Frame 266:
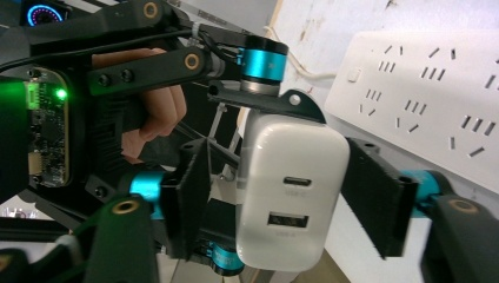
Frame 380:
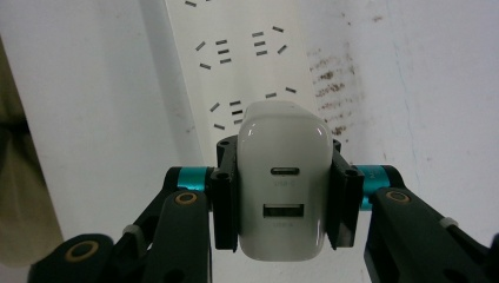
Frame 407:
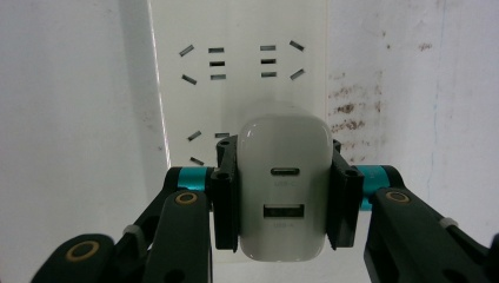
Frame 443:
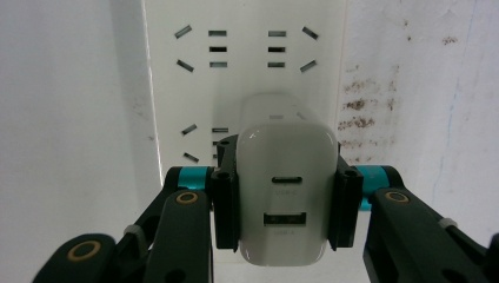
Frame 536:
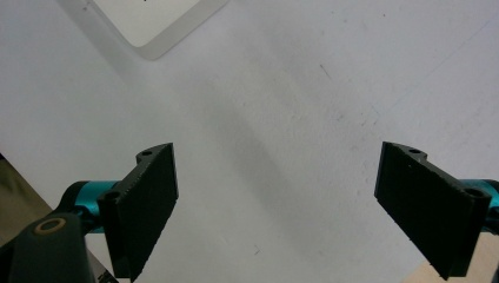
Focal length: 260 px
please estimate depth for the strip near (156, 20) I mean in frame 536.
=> 172 mm
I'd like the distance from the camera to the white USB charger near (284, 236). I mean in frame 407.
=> 89 mm
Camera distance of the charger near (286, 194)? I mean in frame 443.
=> 81 mm
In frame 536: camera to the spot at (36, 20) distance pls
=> 195 mm
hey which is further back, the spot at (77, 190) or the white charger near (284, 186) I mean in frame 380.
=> the spot at (77, 190)
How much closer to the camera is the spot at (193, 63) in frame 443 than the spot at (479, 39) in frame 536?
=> 107 mm
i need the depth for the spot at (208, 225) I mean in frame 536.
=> 206 mm
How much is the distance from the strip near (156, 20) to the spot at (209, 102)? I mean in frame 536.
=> 68 mm
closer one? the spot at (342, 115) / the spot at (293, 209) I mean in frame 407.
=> the spot at (293, 209)
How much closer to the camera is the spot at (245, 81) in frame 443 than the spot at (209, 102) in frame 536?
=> 91 mm
